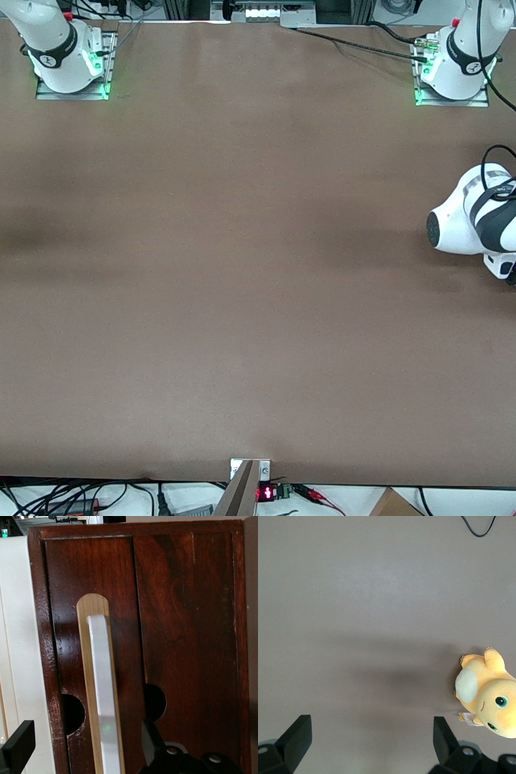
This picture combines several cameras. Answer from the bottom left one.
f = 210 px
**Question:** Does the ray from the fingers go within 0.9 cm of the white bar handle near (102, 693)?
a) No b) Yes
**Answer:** a) No

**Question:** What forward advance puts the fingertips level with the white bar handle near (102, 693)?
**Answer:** 0.005 m

